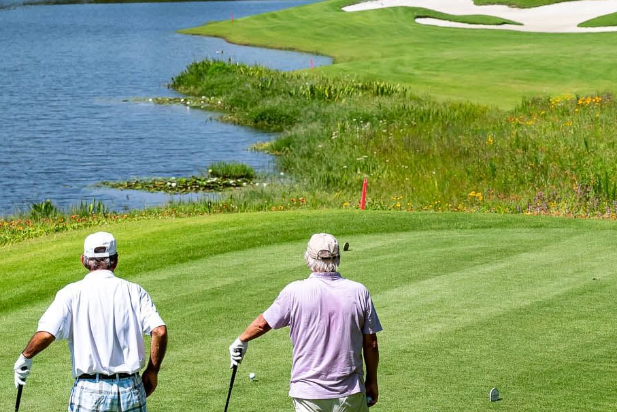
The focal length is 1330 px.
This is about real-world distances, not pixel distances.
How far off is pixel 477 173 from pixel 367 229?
9.79m

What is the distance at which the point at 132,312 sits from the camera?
8796 mm

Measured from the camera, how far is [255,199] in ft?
99.9

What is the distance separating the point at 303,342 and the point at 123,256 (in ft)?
34.7

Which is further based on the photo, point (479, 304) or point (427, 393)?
point (479, 304)

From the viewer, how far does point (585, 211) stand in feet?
88.0

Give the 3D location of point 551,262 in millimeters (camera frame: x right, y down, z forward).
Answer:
(3226, 750, 17606)

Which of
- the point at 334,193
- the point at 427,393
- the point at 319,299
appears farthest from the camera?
the point at 334,193

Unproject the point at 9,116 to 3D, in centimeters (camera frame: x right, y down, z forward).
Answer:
(-1142, -340, 5100)

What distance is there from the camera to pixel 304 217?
22.4 metres

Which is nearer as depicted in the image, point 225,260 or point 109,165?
point 225,260

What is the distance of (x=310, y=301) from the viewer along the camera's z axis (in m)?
9.31

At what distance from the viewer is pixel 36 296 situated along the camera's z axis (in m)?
16.8

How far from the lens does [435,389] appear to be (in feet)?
40.7

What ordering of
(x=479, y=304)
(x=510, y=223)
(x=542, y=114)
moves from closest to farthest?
1. (x=479, y=304)
2. (x=510, y=223)
3. (x=542, y=114)

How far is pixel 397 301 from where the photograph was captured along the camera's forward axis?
15.5 m

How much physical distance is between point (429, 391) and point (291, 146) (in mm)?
29346

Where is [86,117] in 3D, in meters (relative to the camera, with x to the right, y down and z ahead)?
(-8.43, -3.35, 50.54)

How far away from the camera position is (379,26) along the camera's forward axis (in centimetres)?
7316

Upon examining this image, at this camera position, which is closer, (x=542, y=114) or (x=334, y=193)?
(x=334, y=193)

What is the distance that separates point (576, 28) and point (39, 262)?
173 ft

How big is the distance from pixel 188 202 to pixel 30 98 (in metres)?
26.7

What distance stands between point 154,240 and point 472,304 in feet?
23.5
